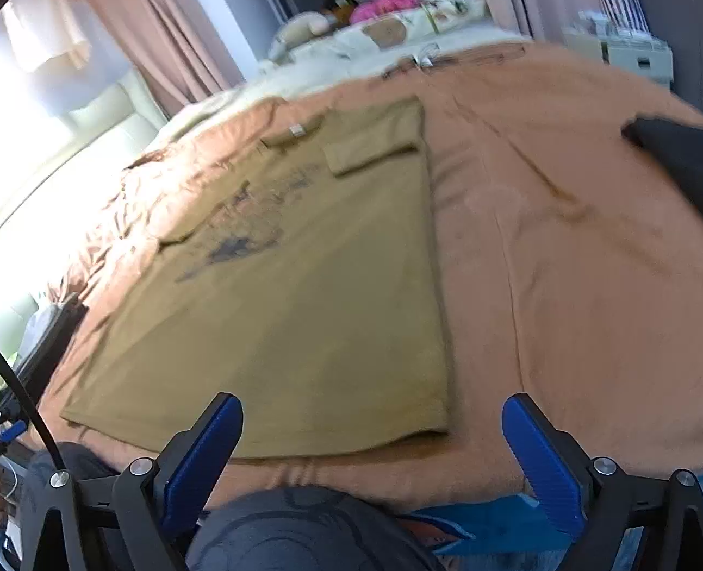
The camera is separated from point column 523, row 399 by 0.095 metres.
A straight line from point column 523, row 399 to point column 467, row 469 would be 0.114 metres long.
Point column 468, row 206 lies at roughly 0.350 metres from the camera.
When point column 250, row 324 and point column 642, row 363 are compared by distance to the camera, the closer is point column 642, row 363.
